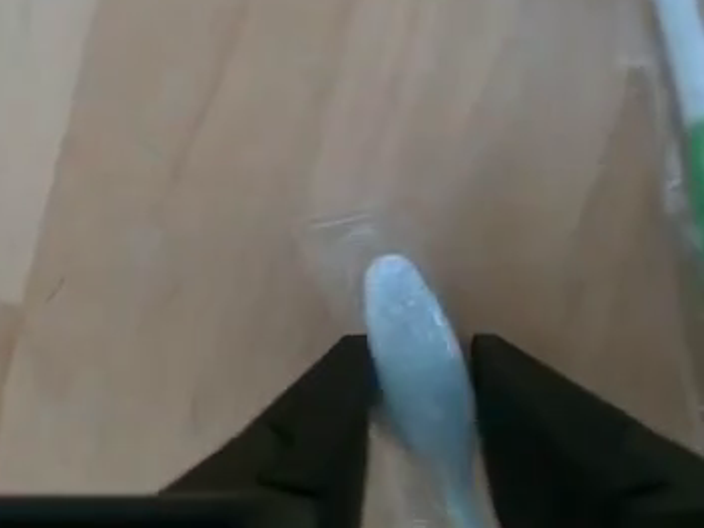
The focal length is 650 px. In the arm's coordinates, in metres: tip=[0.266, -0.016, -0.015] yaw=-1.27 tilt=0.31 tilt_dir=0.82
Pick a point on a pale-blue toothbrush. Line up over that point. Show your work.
Pale-blue toothbrush: pixel (416, 348)
Spot straight below the gripper: (416, 356)
Offset right in the image ≈ 0.001 m
Offset up in the image ≈ 0.005 m
Image right, in the arm's axes = (cos(yaw), sin(yaw)) = (cos(-1.27), sin(-1.27)) = (0.296, -0.955)
Image up, in the arm's axes = (-sin(yaw), cos(yaw)) = (0.955, 0.296)
Move = offset right × image right + offset up × image up = 0.001 × (0.296, -0.955) + 0.005 × (0.955, 0.296) = (0.005, 0.001) m
Target = tip + move = (0.266, -0.016) + (0.005, 0.001) = (0.271, -0.015) m
Distance to move = √(0.005² + 0.001²) = 0.005 m
Lined up before the move (within 0.02 m)? 0.005 < 0.02, so yes
